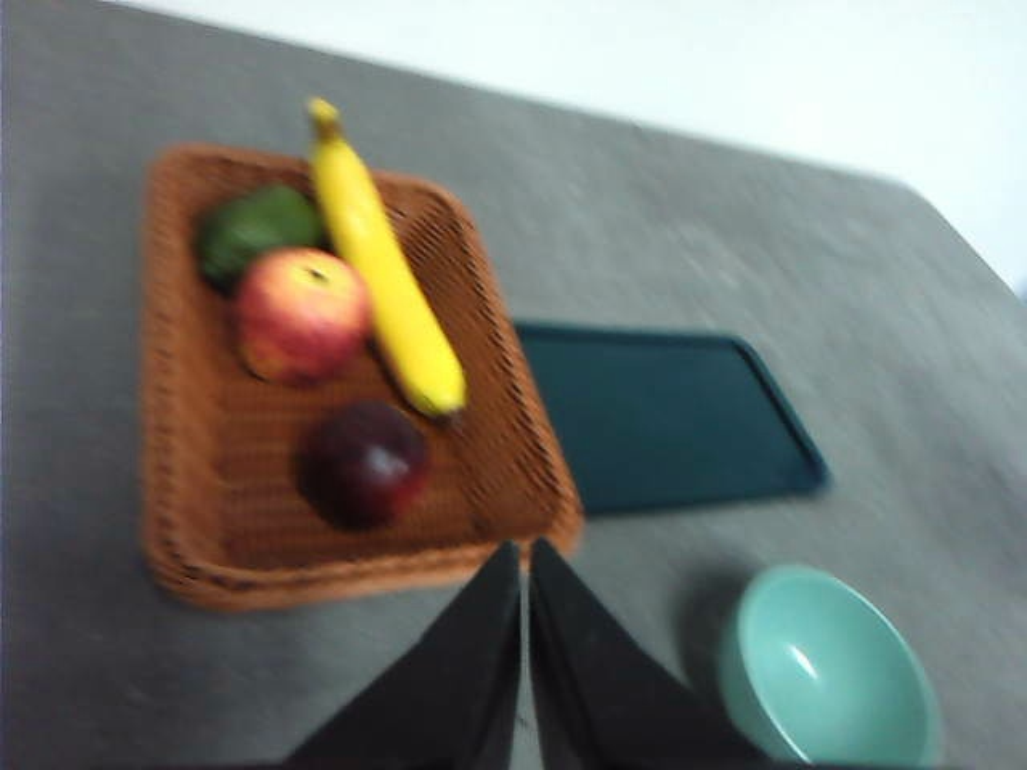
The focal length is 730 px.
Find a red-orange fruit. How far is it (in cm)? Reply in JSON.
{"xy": [299, 313], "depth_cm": 36.7}
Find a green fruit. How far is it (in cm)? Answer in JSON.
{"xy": [259, 231], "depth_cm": 40.9}
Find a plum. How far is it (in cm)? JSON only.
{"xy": [365, 464], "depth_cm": 33.7}
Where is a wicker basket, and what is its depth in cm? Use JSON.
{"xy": [193, 538], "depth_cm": 29.5}
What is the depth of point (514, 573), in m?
0.107
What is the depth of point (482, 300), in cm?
45.1
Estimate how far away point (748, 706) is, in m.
0.364
